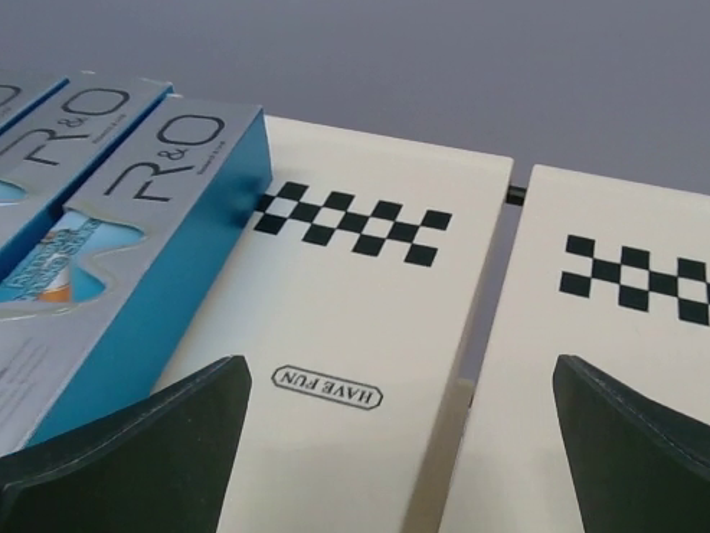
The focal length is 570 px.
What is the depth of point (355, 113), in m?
0.42
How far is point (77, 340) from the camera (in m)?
0.16
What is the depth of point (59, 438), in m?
0.09
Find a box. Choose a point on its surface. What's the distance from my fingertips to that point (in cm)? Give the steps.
Where the fingertips would meet: pixel (394, 369), depth ≈ 14.9 cm
Box: pixel (144, 236), depth ≈ 19.2 cm
Ahead = object depth - fingertip depth = 19.2 - 14.9 = 4.3 cm
Right of the fingertips ≈ -8.7 cm
Down from the fingertips ≈ -4.0 cm
Total distance = sqrt(ahead^2 + right^2 + down^2) = sqrt(4.3^2 + (-8.7)^2 + (-4.0)^2) = 10.5 cm
